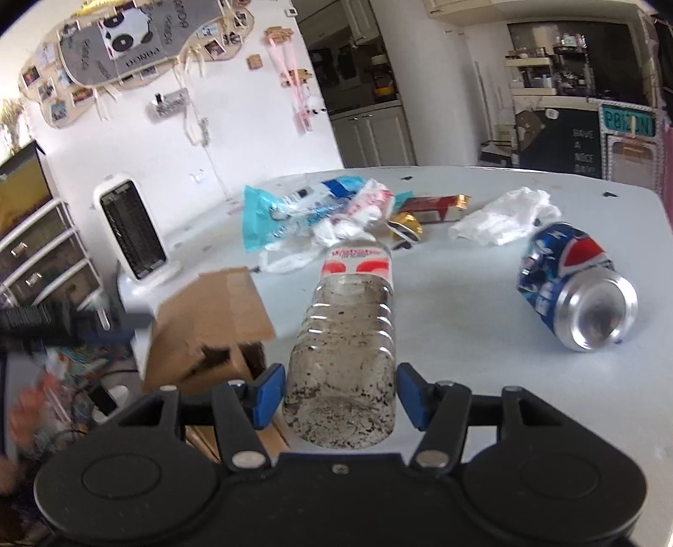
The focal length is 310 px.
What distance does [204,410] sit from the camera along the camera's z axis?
0.085m

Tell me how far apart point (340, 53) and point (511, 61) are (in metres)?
1.963

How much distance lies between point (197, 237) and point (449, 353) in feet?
2.420

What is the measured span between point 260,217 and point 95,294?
64.7 cm

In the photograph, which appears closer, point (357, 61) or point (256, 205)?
point (256, 205)

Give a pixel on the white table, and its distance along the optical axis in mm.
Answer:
[463, 311], 253 mm

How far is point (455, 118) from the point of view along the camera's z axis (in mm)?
1871

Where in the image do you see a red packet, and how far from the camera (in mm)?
(433,206), 403 mm

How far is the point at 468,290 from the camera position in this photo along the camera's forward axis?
0.898ft

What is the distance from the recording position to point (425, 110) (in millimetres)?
1985

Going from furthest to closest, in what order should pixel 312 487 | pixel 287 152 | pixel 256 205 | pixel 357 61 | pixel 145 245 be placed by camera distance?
pixel 357 61
pixel 287 152
pixel 145 245
pixel 256 205
pixel 312 487

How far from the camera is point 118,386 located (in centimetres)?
54.3

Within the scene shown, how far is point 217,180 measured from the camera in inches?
41.44

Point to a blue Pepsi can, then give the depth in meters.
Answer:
(576, 286), 0.157 meters

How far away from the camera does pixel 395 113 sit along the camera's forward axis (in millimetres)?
2204

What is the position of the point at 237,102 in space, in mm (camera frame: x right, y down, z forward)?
(-414, -732, 1002)

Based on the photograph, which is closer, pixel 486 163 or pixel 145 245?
pixel 145 245

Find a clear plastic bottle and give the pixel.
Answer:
(349, 332)

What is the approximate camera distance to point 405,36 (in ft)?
5.439

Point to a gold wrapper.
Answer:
(406, 223)

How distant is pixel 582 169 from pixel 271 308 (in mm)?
2086

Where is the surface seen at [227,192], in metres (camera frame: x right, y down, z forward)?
(-0.443, -0.374, 1.092)
